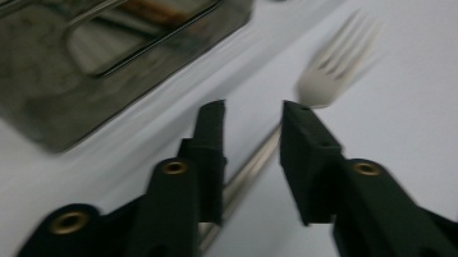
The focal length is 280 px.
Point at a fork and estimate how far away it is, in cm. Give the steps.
Location: (328, 77)
Edges: (323, 51), (354, 75)
Size in pixels = sqrt((354 - 323)^2 + (75 - 51)^2) = 39 px
Real size ≈ 2.4 cm
Distance = focal length * real size / size in pixels = 280 * 2.4 / 39 = 17.2 cm
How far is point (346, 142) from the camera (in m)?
0.148
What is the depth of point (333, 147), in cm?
7.3
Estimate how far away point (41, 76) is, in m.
0.102
